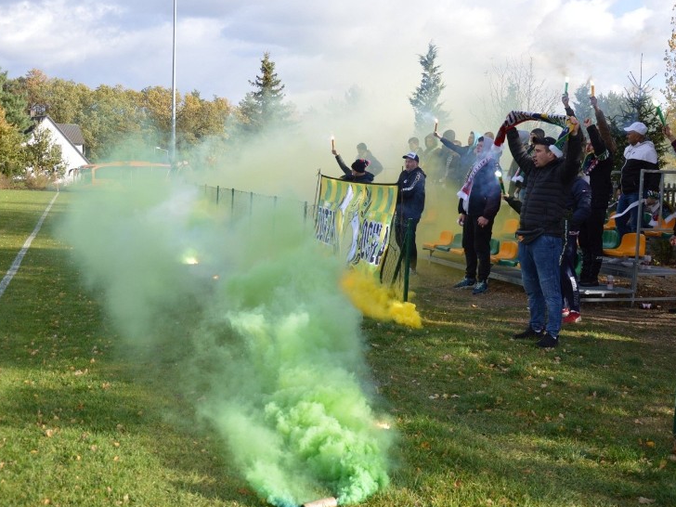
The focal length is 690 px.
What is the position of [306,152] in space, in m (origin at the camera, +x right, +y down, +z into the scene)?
(-1.03, -3.35, 22.91)

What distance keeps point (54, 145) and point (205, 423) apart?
5987cm

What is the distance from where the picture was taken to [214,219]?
1611 centimetres

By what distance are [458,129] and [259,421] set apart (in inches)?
1082

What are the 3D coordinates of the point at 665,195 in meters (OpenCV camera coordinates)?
(6.48, -1.15, 13.51)

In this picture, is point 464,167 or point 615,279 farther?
point 464,167

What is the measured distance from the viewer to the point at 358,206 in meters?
9.40

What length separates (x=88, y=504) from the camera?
3.68 meters

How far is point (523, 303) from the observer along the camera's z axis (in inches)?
388

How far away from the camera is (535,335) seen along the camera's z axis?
7.51m

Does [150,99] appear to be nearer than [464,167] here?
No

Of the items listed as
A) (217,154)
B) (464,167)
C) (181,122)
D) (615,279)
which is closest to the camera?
(615,279)

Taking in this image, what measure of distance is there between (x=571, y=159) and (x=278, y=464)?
4339 mm

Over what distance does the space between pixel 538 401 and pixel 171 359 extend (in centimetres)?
328

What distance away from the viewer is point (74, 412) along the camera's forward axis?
16.4 ft

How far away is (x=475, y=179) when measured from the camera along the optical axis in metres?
10.1

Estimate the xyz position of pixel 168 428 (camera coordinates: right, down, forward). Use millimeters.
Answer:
(-1160, 1198, 4736)

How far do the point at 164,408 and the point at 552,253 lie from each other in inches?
164

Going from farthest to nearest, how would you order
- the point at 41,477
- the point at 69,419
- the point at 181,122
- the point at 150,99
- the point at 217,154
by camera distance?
the point at 150,99 > the point at 181,122 > the point at 217,154 > the point at 69,419 > the point at 41,477

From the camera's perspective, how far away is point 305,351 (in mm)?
5606

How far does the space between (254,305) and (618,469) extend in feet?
14.6

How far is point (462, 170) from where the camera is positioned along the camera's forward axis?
530 inches

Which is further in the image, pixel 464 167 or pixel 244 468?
pixel 464 167
